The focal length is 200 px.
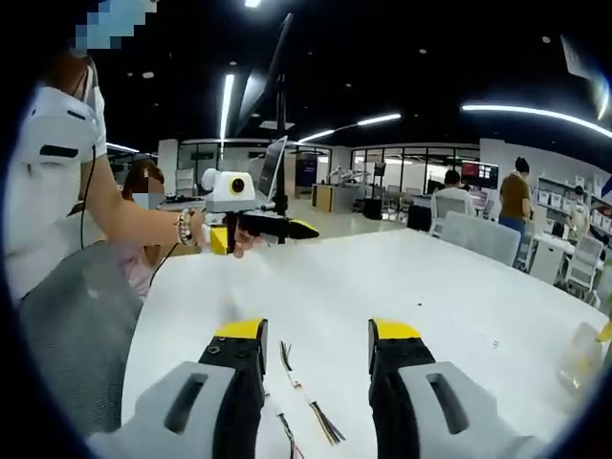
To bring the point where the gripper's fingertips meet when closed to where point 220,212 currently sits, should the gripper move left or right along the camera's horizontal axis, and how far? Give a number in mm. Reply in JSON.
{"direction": "left", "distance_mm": 155}

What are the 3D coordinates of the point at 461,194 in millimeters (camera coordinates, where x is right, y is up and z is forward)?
(1557, 391, 1685)

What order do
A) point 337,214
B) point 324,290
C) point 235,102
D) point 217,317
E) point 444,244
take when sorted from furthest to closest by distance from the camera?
1. point 337,214
2. point 235,102
3. point 444,244
4. point 324,290
5. point 217,317

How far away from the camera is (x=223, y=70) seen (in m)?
2.11

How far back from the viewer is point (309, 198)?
19.900 ft

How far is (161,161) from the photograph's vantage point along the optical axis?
5.05 metres

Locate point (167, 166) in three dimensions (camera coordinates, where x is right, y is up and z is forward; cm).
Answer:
(-487.6, 216.9, 518.6)

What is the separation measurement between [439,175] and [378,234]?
5197 mm

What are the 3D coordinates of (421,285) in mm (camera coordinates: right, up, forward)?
(289, -145, 474)

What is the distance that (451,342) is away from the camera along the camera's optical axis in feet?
0.86

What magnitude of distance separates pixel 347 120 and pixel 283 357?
5.42 metres

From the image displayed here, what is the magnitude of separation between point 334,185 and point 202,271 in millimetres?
5145

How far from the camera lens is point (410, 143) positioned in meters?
5.04

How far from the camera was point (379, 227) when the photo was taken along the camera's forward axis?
4154 mm

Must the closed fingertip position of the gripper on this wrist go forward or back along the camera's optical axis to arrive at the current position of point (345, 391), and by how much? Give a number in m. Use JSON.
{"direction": "forward", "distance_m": 0.075}

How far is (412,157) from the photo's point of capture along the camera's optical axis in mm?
5115

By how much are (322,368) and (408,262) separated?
494 mm

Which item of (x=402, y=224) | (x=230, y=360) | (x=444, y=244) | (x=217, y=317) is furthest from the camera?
(x=402, y=224)

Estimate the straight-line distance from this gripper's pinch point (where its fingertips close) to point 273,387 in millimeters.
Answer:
181

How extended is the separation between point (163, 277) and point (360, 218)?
476.4 cm

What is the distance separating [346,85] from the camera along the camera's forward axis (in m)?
2.86

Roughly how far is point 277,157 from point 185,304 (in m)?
0.56

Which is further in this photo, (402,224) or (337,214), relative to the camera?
(337,214)

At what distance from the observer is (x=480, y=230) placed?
2.363 feet

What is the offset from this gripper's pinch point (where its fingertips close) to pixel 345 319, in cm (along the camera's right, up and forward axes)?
(5.0, -11.3, 22.7)

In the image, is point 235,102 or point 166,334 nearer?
point 166,334

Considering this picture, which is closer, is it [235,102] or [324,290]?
[324,290]
